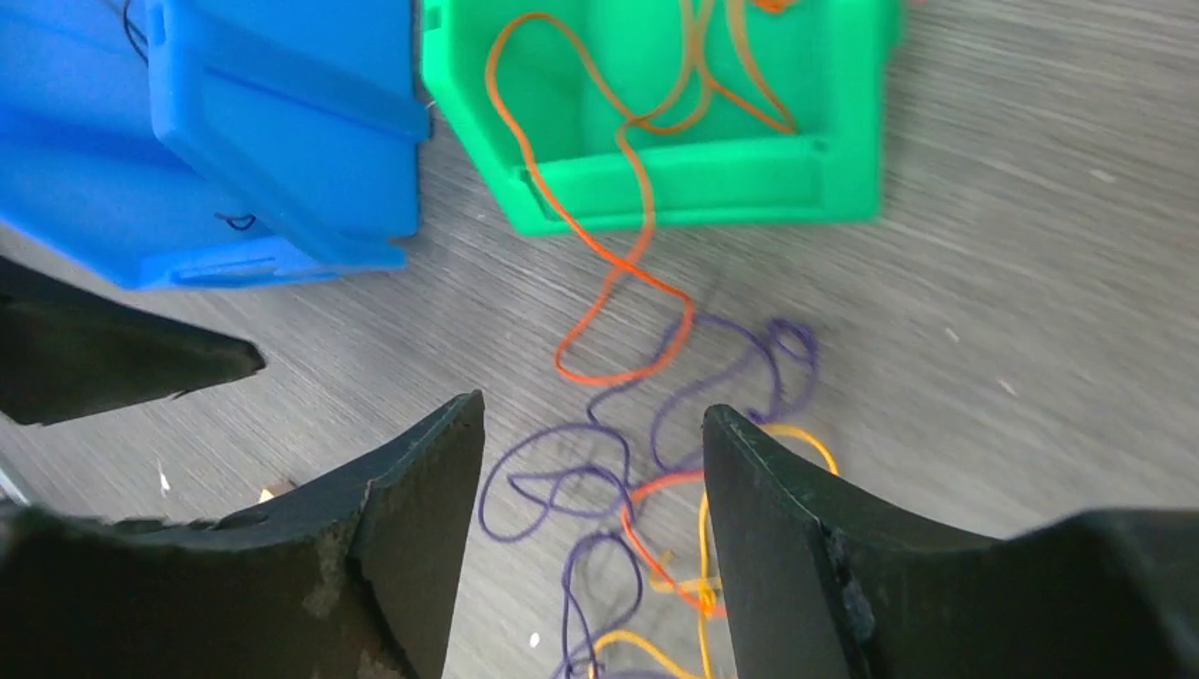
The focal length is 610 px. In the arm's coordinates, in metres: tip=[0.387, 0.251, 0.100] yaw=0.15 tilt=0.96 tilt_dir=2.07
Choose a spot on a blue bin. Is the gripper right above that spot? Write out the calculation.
Blue bin: at (106, 197)
Going straight down, the gripper lands at: (696, 387)
Offset right in the image ≈ -0.258 m
Offset up in the image ≈ 0.082 m
Image right, in the arm's axes = (cos(yaw), sin(yaw)) = (cos(0.15), sin(0.15)) = (0.989, 0.149)
Image up, in the arm's axes = (-sin(yaw), cos(yaw)) = (-0.149, 0.989)
Move = offset right * image right + offset up * image up = -0.258 * (0.989, 0.149) + 0.082 * (-0.149, 0.989) = (-0.267, 0.043) m
Target = tip + move = (0.387, 0.251) + (-0.267, 0.043) = (0.120, 0.294) m
Length of the move = sqrt((-0.267)^2 + 0.043^2) = 0.270 m
Lined up (within 0.02 m)? 0.270 >= 0.02, so no
